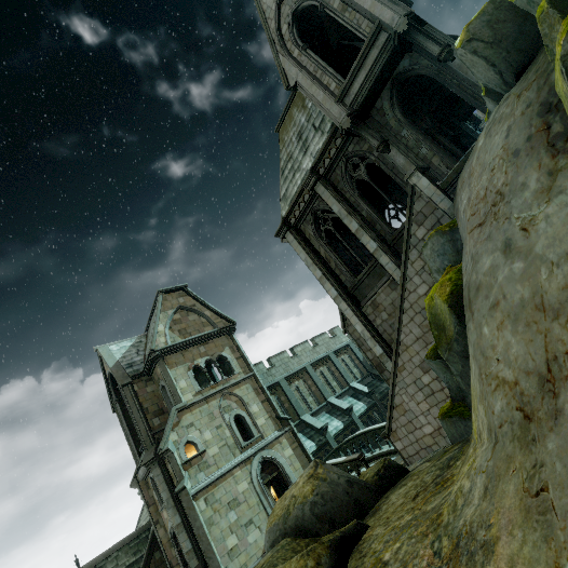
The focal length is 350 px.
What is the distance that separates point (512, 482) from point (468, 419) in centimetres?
418

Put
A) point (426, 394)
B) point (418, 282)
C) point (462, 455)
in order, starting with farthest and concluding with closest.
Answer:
point (426, 394)
point (418, 282)
point (462, 455)

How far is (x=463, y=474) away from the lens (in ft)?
16.7

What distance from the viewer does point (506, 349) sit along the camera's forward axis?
4461mm

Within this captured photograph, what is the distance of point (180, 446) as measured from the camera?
21329 millimetres

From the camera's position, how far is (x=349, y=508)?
26.2ft

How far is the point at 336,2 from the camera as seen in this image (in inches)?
516

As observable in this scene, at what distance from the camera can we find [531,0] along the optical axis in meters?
5.08

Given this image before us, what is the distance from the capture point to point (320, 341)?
112 ft

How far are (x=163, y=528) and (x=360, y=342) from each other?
17932 mm

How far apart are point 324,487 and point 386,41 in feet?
47.3

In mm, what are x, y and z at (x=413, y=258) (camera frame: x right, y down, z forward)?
(4442, -902, 11493)

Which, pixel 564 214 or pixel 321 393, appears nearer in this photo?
pixel 564 214

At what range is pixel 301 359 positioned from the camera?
1260 inches

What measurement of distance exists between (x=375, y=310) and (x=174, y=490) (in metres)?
16.1

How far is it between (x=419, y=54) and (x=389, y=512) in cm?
1438

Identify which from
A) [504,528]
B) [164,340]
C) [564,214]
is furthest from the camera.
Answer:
[164,340]

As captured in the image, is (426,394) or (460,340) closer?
(460,340)

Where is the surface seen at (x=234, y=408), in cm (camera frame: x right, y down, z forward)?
(-318, 827, 2418)

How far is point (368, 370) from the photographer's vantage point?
113 feet

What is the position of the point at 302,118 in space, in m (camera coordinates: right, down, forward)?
(1.11, -9.33, 18.68)

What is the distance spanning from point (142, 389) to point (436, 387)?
20102mm
